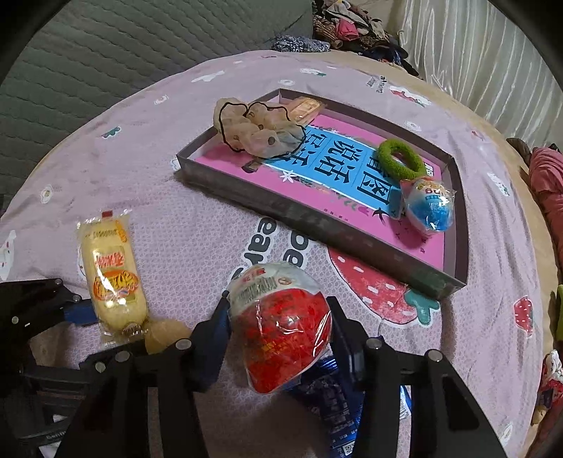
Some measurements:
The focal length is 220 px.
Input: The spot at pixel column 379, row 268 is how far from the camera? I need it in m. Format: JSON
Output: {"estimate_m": 0.167}
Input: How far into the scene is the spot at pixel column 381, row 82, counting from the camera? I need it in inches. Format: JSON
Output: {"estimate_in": 18.6}
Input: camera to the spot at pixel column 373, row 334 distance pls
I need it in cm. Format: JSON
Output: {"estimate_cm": 13.5}
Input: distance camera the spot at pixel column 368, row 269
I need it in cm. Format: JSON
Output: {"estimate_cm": 16.8}
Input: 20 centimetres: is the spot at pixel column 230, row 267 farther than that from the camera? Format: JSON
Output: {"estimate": false}
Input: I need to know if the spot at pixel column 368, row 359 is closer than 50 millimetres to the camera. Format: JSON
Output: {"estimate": false}
